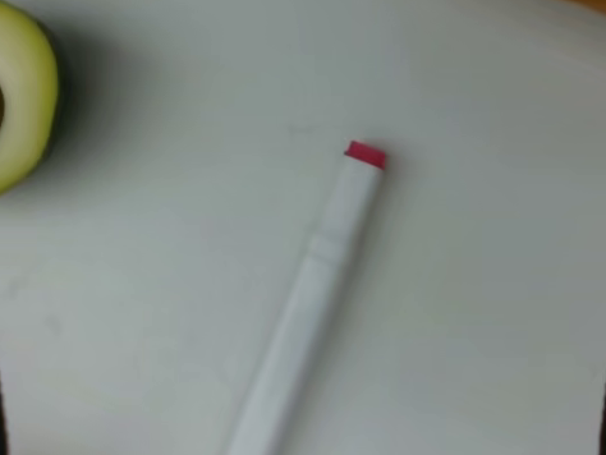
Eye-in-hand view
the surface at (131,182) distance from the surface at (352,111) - 2.9in
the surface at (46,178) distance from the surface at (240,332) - 3.1in
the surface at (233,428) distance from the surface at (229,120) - 3.7in
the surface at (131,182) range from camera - 9.5in
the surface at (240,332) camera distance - 9.3in
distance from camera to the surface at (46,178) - 9.6in
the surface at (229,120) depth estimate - 9.4in
